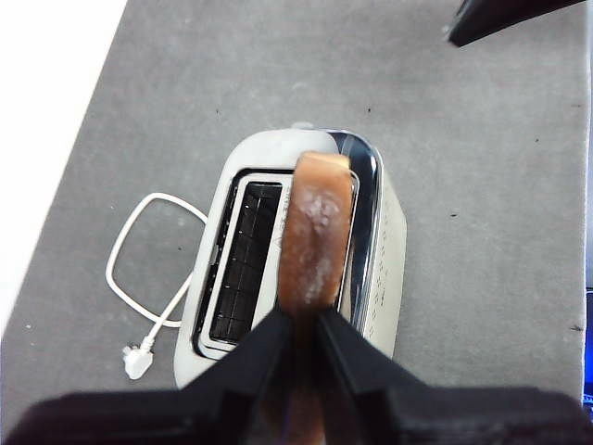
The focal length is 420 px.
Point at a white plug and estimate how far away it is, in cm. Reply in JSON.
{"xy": [136, 357], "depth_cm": 55.1}
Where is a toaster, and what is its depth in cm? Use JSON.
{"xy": [232, 294], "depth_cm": 37.5}
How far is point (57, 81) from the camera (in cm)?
73.1
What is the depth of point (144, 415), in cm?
5.4
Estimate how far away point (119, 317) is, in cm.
61.2
